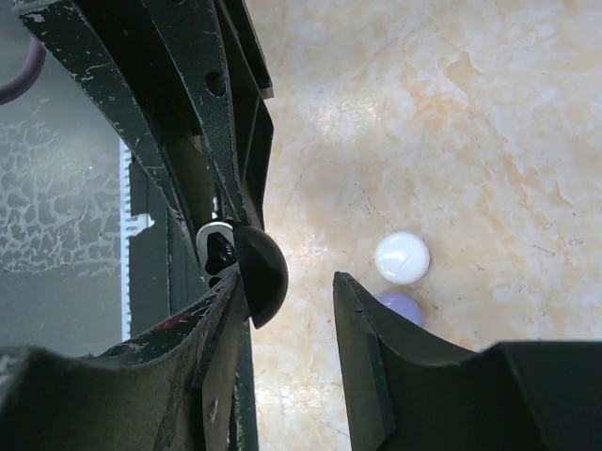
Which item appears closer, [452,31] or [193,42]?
[193,42]

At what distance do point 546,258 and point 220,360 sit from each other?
329 mm

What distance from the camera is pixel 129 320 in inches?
16.64

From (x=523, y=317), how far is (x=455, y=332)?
0.192ft

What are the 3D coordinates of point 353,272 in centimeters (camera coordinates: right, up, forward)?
(5.2, -4.3, 36.7)

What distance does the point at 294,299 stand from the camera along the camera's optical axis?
1.245 feet

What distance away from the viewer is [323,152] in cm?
38.8

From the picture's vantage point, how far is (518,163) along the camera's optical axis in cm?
33.6

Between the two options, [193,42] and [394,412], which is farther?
[193,42]

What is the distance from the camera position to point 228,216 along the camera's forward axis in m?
0.17

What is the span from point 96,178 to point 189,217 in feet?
1.20

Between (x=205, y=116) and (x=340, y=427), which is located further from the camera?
(x=340, y=427)

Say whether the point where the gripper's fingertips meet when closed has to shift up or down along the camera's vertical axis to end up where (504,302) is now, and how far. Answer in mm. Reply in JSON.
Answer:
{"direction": "down", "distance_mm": 46}

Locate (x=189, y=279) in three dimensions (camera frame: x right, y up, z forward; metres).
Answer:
(-0.124, -0.057, 0.410)

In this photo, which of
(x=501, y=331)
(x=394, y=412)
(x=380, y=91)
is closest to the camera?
(x=394, y=412)

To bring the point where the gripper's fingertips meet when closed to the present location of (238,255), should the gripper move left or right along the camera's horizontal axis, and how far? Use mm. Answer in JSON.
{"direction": "left", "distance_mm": 22}

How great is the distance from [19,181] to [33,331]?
7.89 inches

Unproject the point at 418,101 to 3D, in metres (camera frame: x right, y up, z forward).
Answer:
(0.117, 0.127, 0.367)

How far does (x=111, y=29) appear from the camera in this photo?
132 mm

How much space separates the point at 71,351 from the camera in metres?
0.44

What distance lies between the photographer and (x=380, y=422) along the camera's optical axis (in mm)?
71

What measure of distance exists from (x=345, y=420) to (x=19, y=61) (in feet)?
2.09

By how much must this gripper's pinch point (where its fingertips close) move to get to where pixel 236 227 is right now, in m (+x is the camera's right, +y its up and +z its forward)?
(-0.024, 0.020, 0.008)

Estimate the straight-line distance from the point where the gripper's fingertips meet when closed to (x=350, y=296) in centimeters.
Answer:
4.1

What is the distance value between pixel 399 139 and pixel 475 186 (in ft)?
0.28

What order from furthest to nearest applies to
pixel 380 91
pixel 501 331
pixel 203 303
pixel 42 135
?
1. pixel 42 135
2. pixel 380 91
3. pixel 501 331
4. pixel 203 303

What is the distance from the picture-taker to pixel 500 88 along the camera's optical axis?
34.8 centimetres
